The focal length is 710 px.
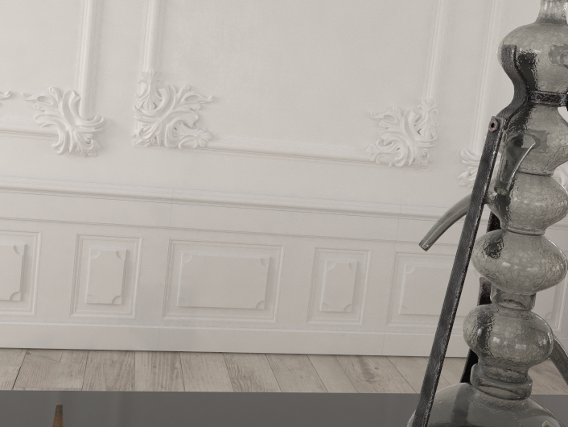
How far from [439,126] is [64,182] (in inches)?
74.1

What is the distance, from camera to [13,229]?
10.9 ft

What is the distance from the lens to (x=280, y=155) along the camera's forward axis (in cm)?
351

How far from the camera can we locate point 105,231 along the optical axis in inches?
135

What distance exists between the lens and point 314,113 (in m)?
3.51

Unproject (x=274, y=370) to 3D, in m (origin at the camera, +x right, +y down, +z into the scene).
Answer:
(-0.04, 0.75, 3.53)

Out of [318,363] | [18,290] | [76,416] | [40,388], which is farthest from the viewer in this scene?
[318,363]

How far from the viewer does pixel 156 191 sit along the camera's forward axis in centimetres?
341

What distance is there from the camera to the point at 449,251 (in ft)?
12.5

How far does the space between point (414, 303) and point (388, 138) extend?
2.94 feet

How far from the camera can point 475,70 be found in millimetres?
3634

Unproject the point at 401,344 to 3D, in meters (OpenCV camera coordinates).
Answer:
(0.62, 0.69, 3.85)

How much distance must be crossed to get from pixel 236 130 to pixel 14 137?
103cm

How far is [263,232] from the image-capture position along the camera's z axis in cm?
356

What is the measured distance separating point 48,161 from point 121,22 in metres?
0.73

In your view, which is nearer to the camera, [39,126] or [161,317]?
[39,126]

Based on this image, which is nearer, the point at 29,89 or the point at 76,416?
the point at 76,416

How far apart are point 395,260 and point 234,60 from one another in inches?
52.5

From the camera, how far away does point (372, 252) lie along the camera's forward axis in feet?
12.2

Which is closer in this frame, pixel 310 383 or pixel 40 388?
pixel 40 388

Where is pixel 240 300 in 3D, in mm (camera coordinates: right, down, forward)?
(-214, 427, 3617)

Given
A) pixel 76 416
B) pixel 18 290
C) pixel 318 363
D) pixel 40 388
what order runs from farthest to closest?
pixel 318 363, pixel 18 290, pixel 40 388, pixel 76 416

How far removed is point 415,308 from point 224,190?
1202mm
